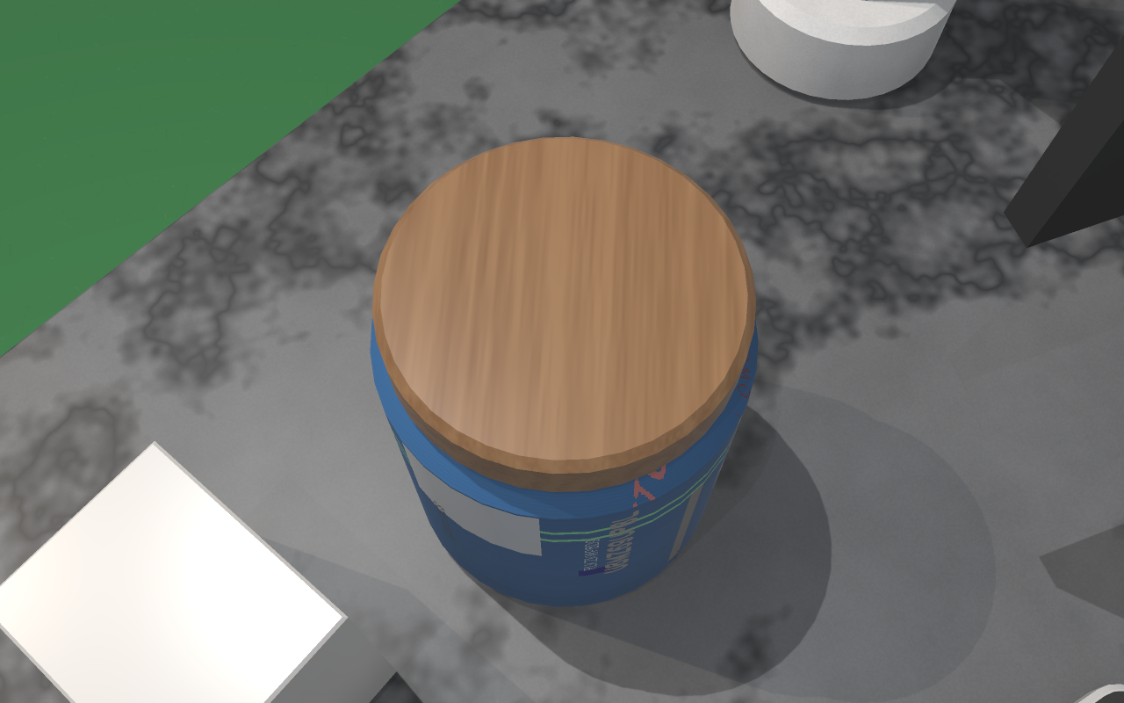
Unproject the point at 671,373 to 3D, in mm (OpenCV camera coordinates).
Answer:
(21, 4, 204)

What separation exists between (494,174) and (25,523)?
7.22 inches

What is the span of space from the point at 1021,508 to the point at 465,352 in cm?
18.7

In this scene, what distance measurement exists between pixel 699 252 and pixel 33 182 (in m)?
1.101

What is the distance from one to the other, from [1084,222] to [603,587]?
0.145 metres

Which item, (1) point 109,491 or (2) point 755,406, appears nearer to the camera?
(1) point 109,491

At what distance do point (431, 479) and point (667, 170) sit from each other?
83 millimetres

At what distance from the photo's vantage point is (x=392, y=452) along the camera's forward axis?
1.022ft

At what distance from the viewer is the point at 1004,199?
1.149 feet

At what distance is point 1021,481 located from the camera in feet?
1.007

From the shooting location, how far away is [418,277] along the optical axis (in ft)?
0.701

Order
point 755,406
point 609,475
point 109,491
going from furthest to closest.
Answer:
point 755,406, point 109,491, point 609,475

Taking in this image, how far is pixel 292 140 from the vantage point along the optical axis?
36.2cm

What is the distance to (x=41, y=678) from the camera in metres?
0.283

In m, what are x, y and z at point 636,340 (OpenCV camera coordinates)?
(0.015, -0.002, 0.207)

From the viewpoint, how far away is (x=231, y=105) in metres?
1.171

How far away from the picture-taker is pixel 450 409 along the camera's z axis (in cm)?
20.1

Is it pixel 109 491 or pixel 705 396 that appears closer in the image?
pixel 705 396

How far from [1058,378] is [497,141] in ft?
0.647

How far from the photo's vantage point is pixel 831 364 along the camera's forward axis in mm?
324

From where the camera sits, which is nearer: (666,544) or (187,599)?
(187,599)

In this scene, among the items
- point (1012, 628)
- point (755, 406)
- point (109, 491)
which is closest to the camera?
point (109, 491)

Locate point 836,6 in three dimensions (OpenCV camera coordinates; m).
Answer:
(0.090, -0.113, 0.341)
